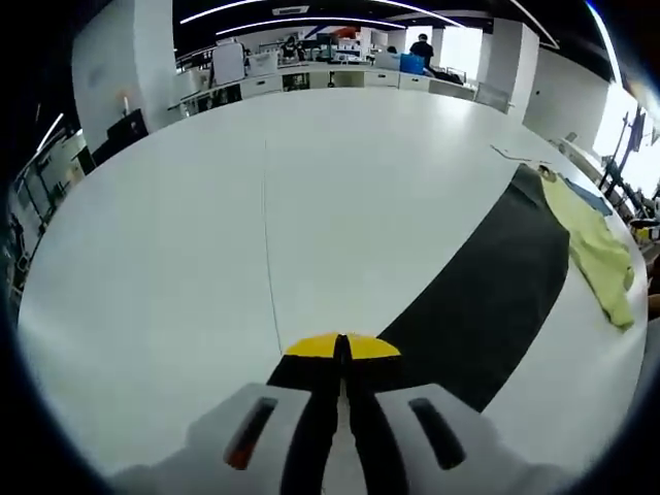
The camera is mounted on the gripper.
Please report the distance between the lens and the point at (475, 310). I need it in centimeters.

About 12.9 cm.

Let me know the depth of the point at (387, 251). I need it in centimeters.

About 16.6 cm.

Which object, the point at (265, 117) or the point at (302, 344), has more distance to the camera?

The point at (265, 117).

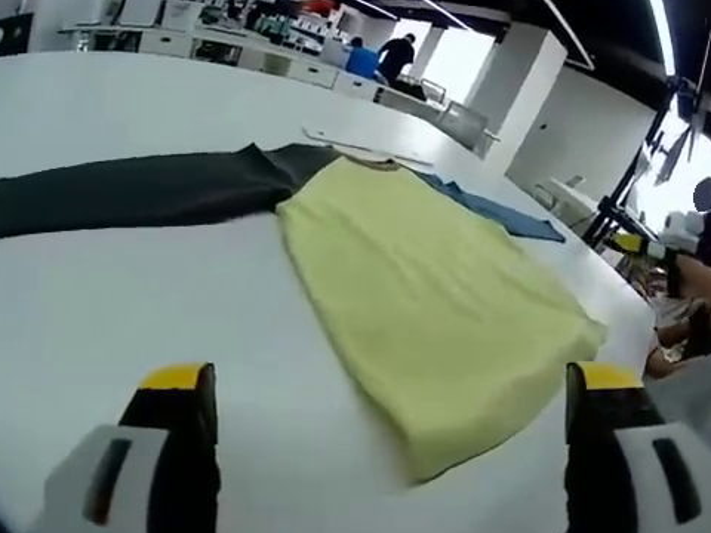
Please report the distance between the lens and the point at (122, 216). I need it in centimeters.

About 19.2 cm.

Let me know the depth of the point at (273, 154). I need it in centimeters.

About 37.2 cm.

Which object, the point at (576, 182) or the point at (411, 151), has more distance to the camera?

The point at (576, 182).

